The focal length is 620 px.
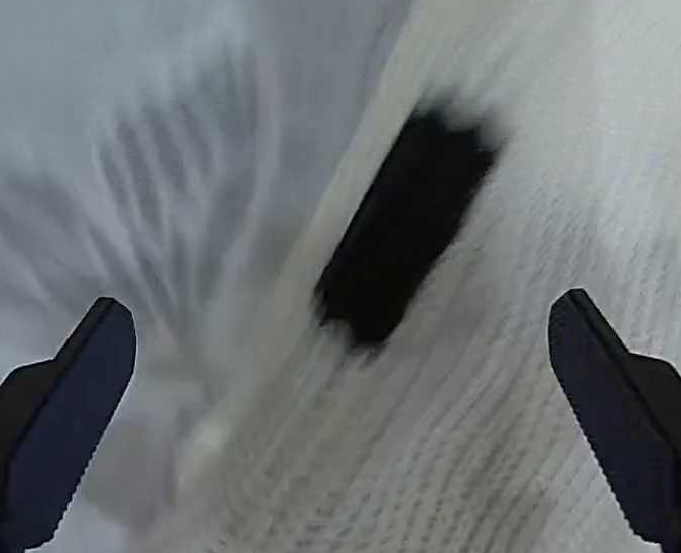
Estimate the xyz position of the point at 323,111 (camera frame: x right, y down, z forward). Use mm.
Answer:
(-4, -43, 159)

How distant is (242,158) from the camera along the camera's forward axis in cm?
15.4

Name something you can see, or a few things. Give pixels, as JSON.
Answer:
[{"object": "black cuff", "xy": [399, 232]}]

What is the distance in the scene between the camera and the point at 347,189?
0.518 feet

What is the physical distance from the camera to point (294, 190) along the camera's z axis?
15.9 centimetres

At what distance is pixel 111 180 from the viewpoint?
0.144m

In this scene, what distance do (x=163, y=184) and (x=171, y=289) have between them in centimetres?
2.6

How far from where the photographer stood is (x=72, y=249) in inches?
5.61

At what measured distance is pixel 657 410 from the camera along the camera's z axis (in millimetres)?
81

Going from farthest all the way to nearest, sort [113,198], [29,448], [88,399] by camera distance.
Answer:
[113,198]
[88,399]
[29,448]

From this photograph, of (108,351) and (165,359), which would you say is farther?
(165,359)

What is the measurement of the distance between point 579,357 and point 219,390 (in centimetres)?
9.1

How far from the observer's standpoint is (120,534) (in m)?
0.154

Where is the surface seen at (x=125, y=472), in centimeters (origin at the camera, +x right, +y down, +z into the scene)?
(-5.5, 5.4, 15.2)

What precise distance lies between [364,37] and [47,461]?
0.436 ft

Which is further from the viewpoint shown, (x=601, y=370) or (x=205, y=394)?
(x=205, y=394)

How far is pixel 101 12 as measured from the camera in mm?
138

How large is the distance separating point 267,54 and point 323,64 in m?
0.016
